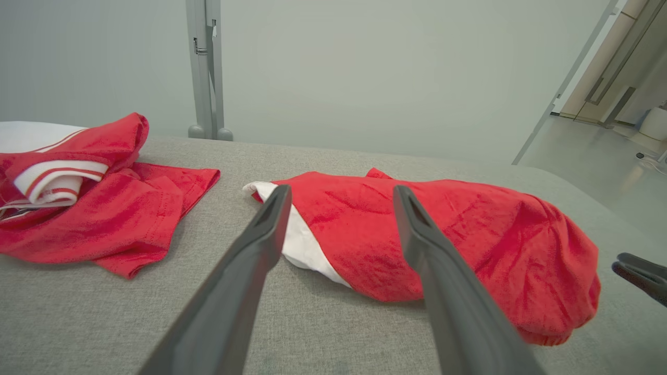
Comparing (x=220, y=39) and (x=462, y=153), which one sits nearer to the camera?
(x=220, y=39)

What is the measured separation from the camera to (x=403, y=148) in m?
0.754

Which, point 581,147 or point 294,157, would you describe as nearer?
point 294,157

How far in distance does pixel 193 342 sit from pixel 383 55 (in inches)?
26.00

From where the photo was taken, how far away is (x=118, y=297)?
0.166m

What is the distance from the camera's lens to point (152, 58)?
53.2 cm

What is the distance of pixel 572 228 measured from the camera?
177 mm

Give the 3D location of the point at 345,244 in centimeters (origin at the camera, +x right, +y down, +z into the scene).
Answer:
(0.9, 4.8, 19.0)

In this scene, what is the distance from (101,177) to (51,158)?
3.4 centimetres

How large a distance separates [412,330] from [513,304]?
0.238 ft

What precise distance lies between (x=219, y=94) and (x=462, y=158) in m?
0.723

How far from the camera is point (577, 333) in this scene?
0.726ft

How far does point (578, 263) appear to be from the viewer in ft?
0.530

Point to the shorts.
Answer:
(500, 243)

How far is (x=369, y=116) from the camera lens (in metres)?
0.686

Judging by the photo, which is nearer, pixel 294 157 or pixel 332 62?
pixel 294 157

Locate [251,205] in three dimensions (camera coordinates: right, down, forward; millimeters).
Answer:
(-84, 27, 262)

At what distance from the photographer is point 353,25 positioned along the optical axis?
1.837 ft

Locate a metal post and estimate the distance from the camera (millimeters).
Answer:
(206, 68), 566 millimeters
